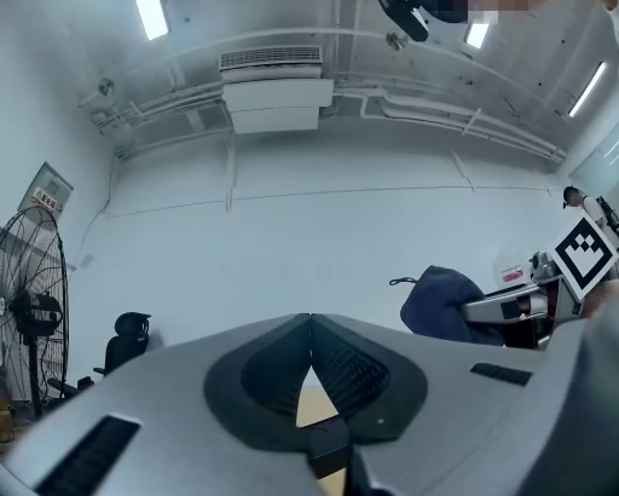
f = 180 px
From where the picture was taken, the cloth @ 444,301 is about 0.2 m away.
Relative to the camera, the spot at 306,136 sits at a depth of 1.9 m.
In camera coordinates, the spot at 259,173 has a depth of 1.7 m.
